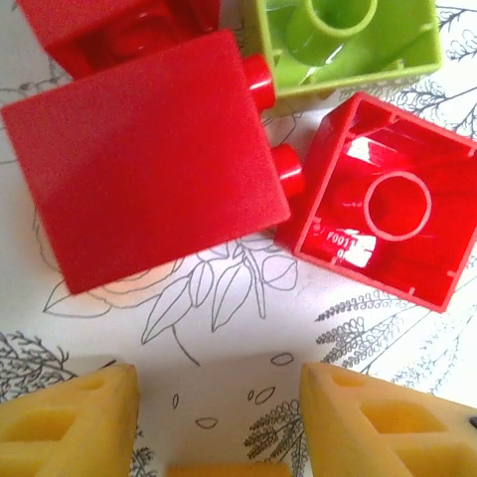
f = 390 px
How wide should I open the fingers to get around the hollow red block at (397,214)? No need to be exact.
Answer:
34 millimeters or so.
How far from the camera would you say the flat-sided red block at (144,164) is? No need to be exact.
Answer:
Looks like 60 millimeters.
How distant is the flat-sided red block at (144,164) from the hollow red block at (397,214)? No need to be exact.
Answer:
It's about 51 millimeters.
